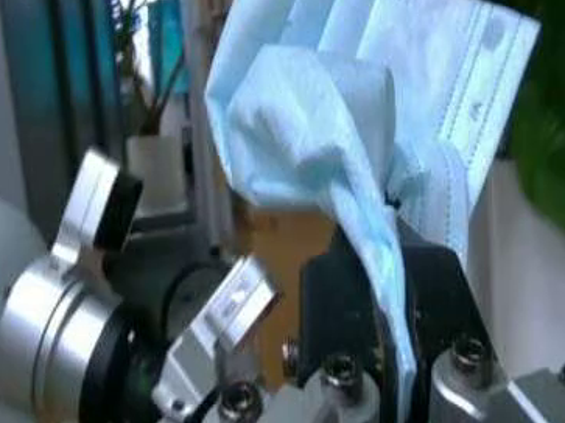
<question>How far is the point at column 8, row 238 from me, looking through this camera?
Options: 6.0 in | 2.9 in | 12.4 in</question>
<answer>12.4 in</answer>
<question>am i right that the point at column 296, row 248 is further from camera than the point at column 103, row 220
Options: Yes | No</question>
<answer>Yes</answer>
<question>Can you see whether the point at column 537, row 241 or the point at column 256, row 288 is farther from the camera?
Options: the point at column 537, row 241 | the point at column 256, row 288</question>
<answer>the point at column 537, row 241</answer>
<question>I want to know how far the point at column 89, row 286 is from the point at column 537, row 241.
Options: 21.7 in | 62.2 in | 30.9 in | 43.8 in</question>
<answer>21.7 in</answer>
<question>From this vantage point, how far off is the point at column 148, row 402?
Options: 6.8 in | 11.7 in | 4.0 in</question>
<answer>11.7 in</answer>
